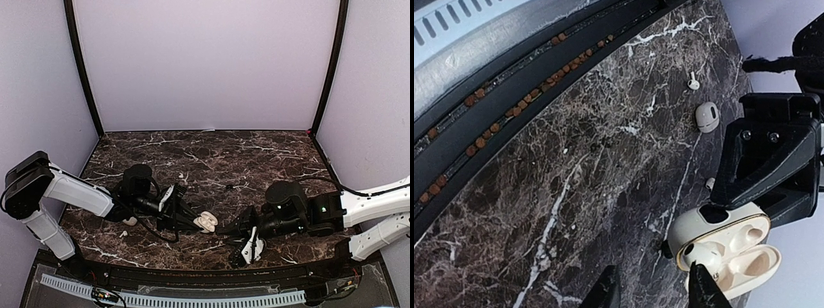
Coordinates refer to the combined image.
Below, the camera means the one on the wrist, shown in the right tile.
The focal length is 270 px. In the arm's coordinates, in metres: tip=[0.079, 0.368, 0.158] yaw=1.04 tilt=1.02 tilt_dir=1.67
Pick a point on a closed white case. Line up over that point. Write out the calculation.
Closed white case: pixel (708, 117)
Going straight down, the gripper lands at: (506, 216)
Gap right in the image ≈ 0.290 m
Gap up in the image ≈ 0.111 m
Image right, in the arm's axes = (cos(yaw), sin(yaw)) = (cos(1.04), sin(1.04)) = (0.506, 0.862)
Image up, in the arm's axes = (-sin(yaw), cos(yaw)) = (-0.862, 0.506)
Move = gap right × image right + gap up × image up = 0.290 × (0.506, 0.862) + 0.111 × (-0.862, 0.506) = (0.051, 0.306) m
New position = tip + move = (0.079, 0.368) + (0.051, 0.306) = (0.130, 0.674) m
Length of the move = √(0.051² + 0.306²) = 0.310 m
Lined up already (within 0.02 m)? 0.310 ≥ 0.02, so no
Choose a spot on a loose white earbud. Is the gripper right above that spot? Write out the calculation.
Loose white earbud: pixel (693, 81)
Going straight down, the gripper lands at: (506, 216)
Gap right in the image ≈ 0.269 m
Gap up in the image ≈ 0.164 m
Image right, in the arm's axes = (cos(yaw), sin(yaw)) = (cos(1.04), sin(1.04)) = (0.506, 0.862)
Image up, in the arm's axes = (-sin(yaw), cos(yaw)) = (-0.862, 0.506)
Move = gap right × image right + gap up × image up = 0.269 × (0.506, 0.862) + 0.164 × (-0.862, 0.506) = (-0.005, 0.315) m
New position = tip + move = (0.079, 0.368) + (-0.005, 0.315) = (0.074, 0.683) m
Length of the move = √((-0.005)² + 0.315²) = 0.315 m
Lined up (within 0.02 m)? 0.315 ≥ 0.02, so no
